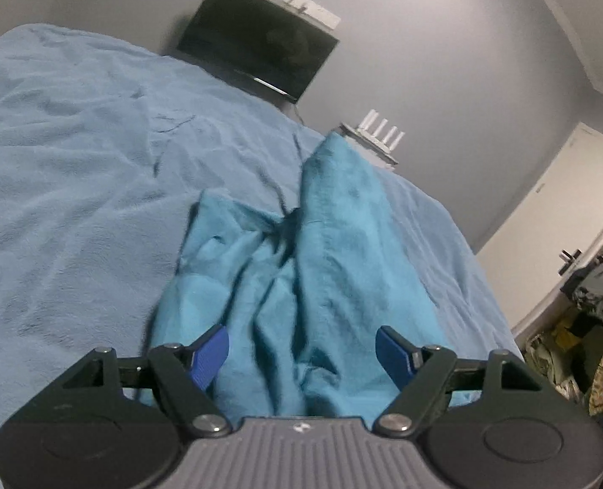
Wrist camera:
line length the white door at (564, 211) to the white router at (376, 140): 1.64m.
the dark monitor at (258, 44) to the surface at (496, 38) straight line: 1.60m.
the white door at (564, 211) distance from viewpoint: 1.81m.
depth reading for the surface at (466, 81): 1.68m.
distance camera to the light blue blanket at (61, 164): 0.26m.
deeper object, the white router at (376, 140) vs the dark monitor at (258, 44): The white router.
